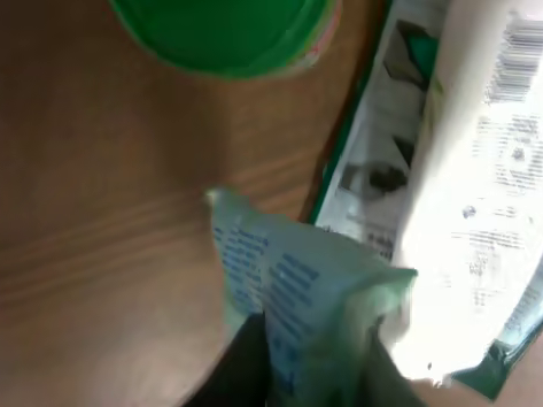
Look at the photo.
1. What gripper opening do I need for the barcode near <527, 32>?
1.3 cm
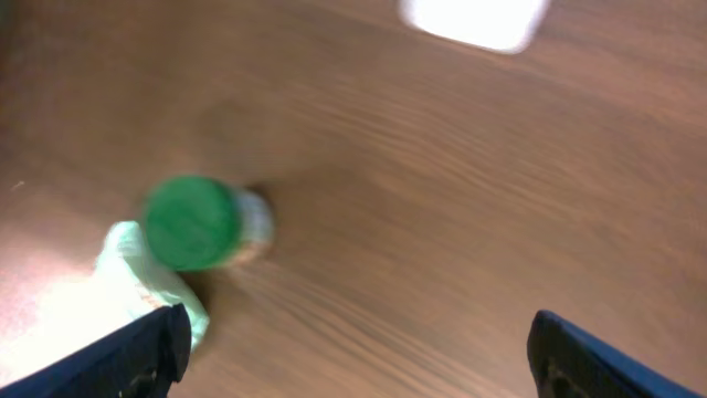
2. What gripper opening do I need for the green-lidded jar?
6.1 cm
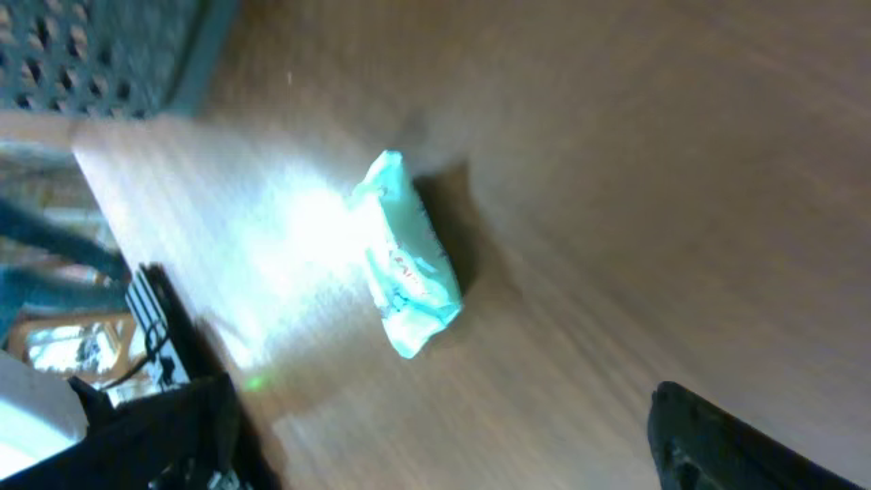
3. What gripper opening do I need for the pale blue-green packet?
5.5 cm
